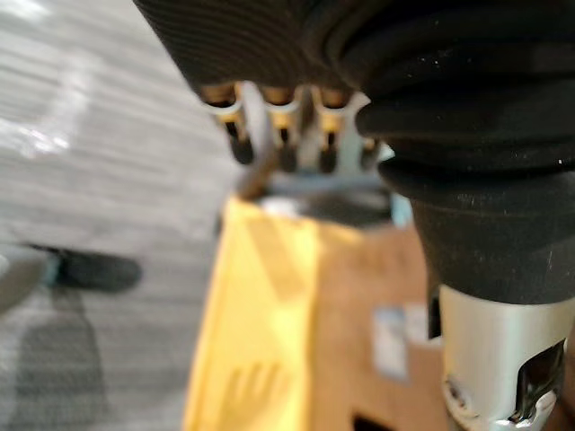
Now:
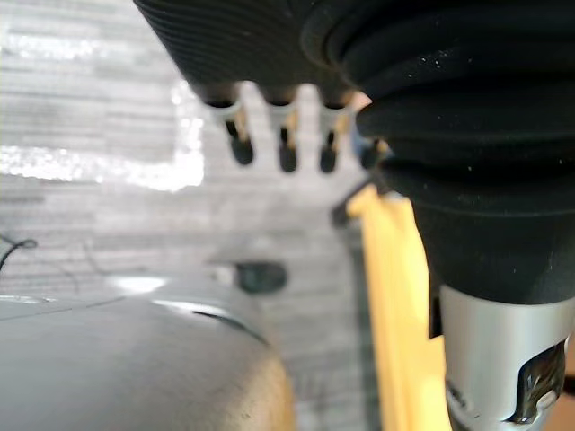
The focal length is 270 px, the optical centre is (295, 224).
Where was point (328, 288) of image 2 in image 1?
[187, 298]
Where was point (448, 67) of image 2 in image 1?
on the gripper
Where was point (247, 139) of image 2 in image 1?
on the gripper
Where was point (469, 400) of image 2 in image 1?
on the gripper
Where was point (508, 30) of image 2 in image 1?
on the gripper
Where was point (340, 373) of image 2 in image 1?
[171, 397]
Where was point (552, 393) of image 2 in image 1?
on the gripper
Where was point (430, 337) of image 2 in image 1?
on the gripper
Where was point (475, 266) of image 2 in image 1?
on the gripper
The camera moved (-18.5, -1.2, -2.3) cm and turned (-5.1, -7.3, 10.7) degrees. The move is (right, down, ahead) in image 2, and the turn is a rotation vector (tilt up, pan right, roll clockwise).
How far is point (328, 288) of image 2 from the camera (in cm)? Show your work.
Same point in image 1: (187, 298)
Lens distortion: small
Without the rotation = (187, 298) rotated by (5.1, 7.3, -10.7) degrees = (239, 285)
Shift in x = 239 − 328 = -89 px
Pixels from centre = 239 − 295 = -56 px
Depth = (focal length × move right − pixels from centre × move ahead) ÷ shift = (270 × (-18.5) − (-56) × (-2.3)) ÷ (-89) = (-4995 − 128.8) ÷ (-89) = -5123.8 ÷ (-89) = 57.6 cm
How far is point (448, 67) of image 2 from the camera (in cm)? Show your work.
Same point in image 1: it moves with the camera, so can't triangulate
Estimated depth ≈ 4.9 cm
